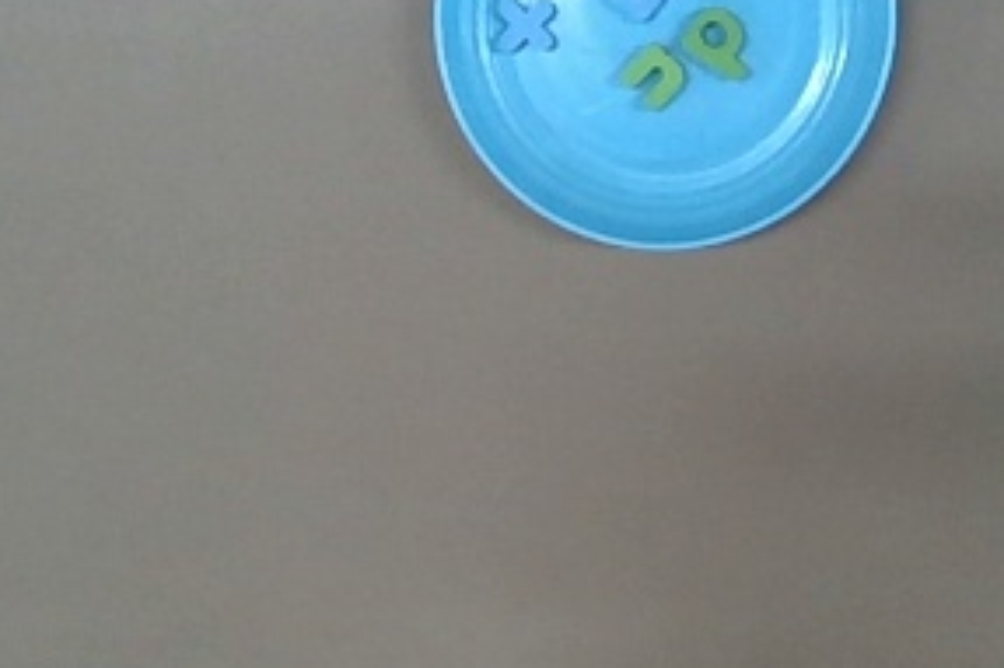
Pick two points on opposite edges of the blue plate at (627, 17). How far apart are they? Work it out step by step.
True size ≈ 19.9 cm
Opposite edges: (435, 17), (893, 17)
Size in pixels = 893 - 435 = 458 px
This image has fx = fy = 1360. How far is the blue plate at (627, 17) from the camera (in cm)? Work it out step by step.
Distance = focal length × true size / size in pixels = 1360 × 19.9 / 458 = 59.1 cm
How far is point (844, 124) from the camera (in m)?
0.594
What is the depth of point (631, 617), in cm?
65.7
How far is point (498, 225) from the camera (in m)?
0.629
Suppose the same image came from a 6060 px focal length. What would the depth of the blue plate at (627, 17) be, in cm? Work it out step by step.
Distance = focal length × true size / size in pixels = 6060 × 19.9 / 458 = 263.3 cm
